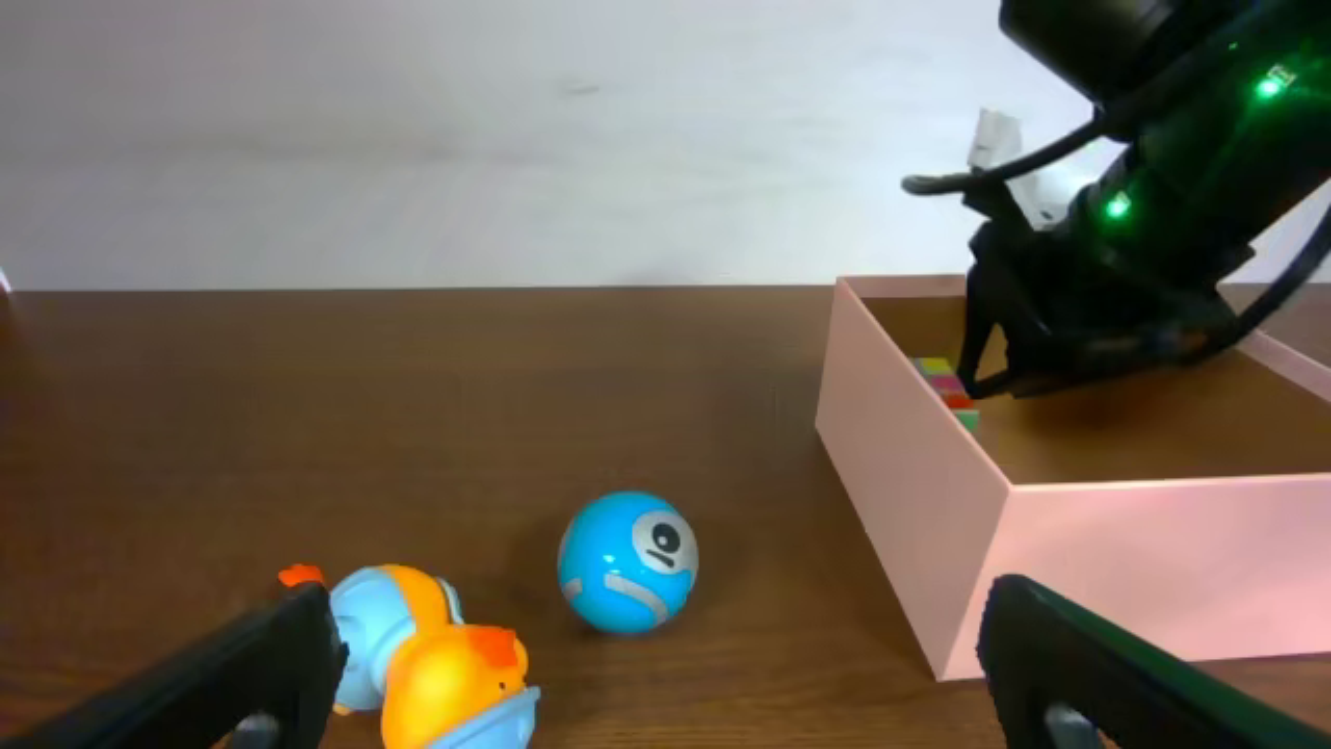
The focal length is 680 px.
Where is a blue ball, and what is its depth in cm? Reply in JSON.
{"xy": [631, 562], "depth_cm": 25.9}
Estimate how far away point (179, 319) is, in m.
0.551
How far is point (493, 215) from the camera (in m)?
0.582
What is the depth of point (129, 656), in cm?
27.8
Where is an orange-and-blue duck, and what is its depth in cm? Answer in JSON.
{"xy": [427, 656], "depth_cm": 22.0}
